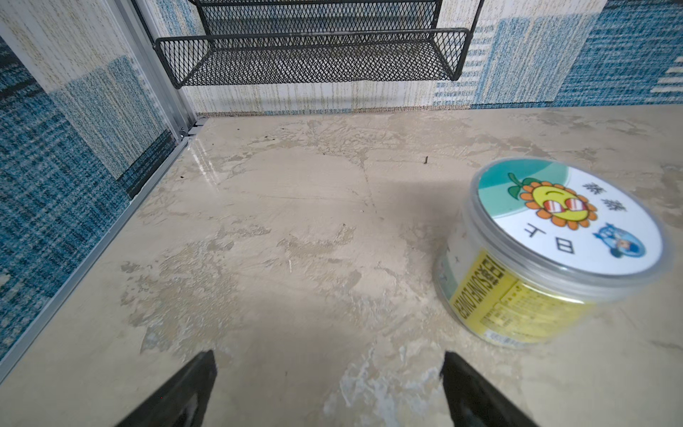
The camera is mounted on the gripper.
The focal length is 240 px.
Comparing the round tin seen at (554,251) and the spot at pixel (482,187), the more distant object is the spot at pixel (482,187).
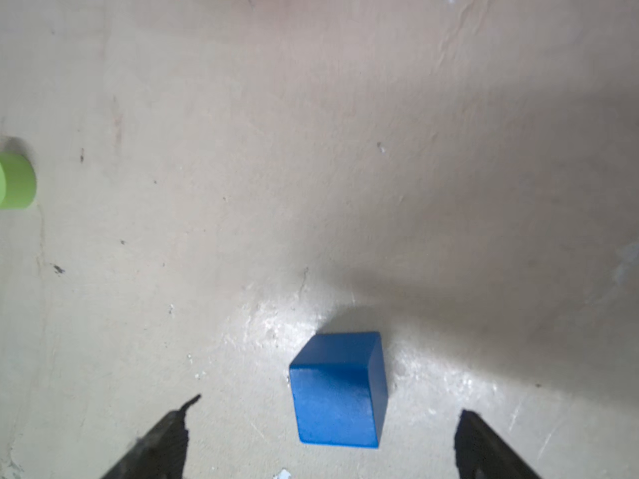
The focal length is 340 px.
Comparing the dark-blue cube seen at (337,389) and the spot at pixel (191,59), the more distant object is the spot at pixel (191,59).
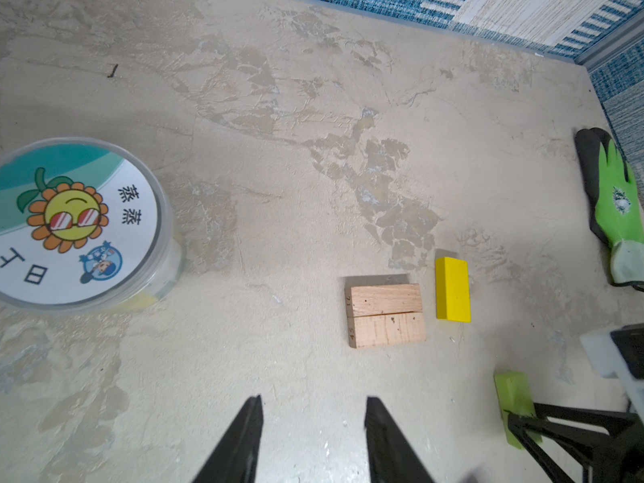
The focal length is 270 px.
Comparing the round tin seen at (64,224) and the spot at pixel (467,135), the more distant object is the spot at pixel (467,135).
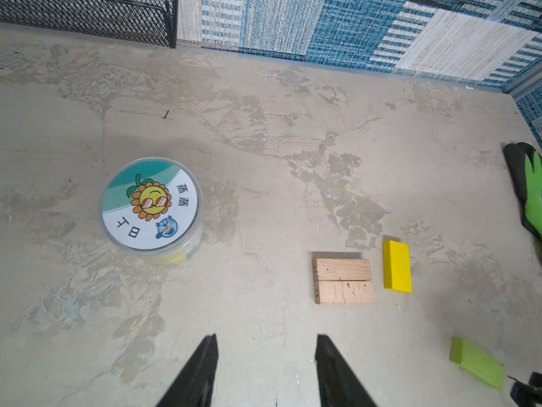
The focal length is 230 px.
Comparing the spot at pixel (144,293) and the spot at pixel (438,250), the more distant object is the spot at pixel (438,250).
